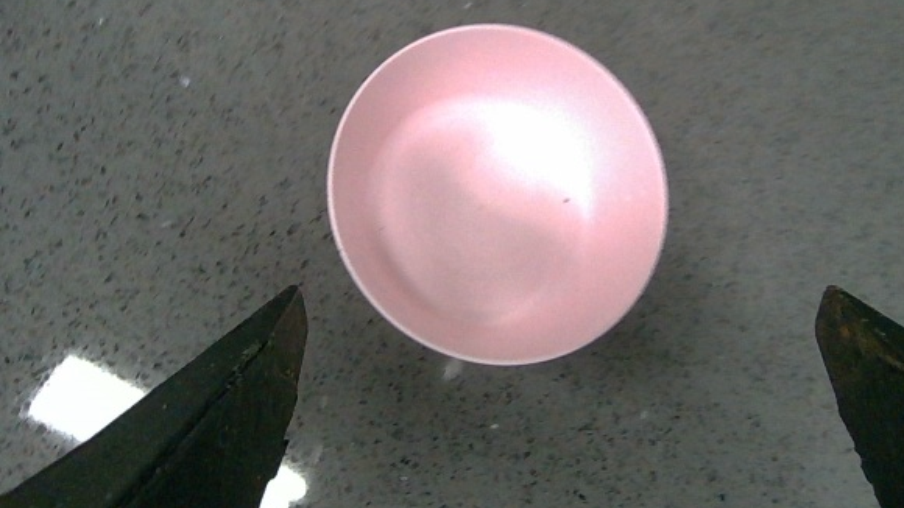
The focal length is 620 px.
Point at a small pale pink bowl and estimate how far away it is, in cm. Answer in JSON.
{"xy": [501, 190], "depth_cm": 26.4}
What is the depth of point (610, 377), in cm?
25.4
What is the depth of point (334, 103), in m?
0.26
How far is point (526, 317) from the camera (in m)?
0.24
